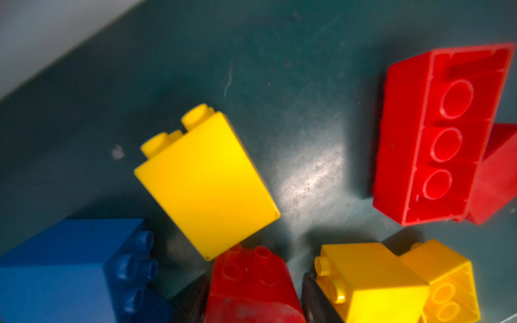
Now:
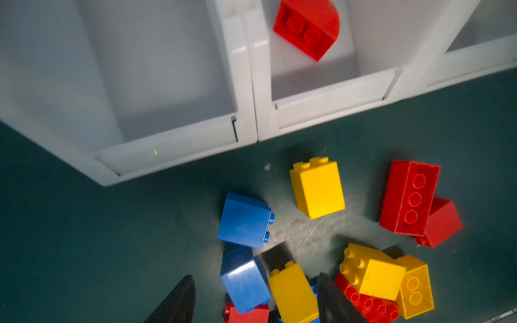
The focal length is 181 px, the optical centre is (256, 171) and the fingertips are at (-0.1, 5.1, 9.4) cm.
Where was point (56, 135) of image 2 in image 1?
out of view
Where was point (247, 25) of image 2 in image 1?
out of view
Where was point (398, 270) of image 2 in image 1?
[413, 293]
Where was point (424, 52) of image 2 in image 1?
out of view
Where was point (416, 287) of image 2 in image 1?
[449, 297]
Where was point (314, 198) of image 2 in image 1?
[196, 218]
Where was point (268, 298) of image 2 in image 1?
out of view
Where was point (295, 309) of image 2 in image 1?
out of view
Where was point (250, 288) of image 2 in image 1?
out of view
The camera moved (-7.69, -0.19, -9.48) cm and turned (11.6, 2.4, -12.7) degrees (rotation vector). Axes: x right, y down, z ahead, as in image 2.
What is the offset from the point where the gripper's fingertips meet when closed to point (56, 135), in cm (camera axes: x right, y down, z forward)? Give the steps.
Match in image 1: out of view, so can't triangulate
Depth ≈ 9.3 cm
Right of the camera = (x − centre x) × depth ÷ focal length = (56 − 256) × 9.3 ÷ 181 = -10.3 cm
Down from the camera = (y − centre y) × depth ÷ focal length = (135 − 171) × 9.3 ÷ 181 = -1.8 cm
From the fingertips = (right, down, depth) − fingertips = (-10.3, -1.8, 9.3) − (-0.1, 5.1, 9.4) = (-10.2, -6.9, -0.1) cm
Would closing now pinch that exact spot? no
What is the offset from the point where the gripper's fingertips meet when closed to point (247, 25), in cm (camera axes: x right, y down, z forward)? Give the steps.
Match in image 1: out of view, so can't triangulate
Depth ≈ 8.8 cm
Right of the camera ≈ -0.4 cm
Down from the camera ≈ -6.7 cm
From the fingertips = (right, down, depth) − fingertips = (-0.4, -6.7, 8.8) − (-0.1, 5.1, 9.4) = (-0.3, -11.8, -0.6) cm
Would closing now pinch that exact spot? no
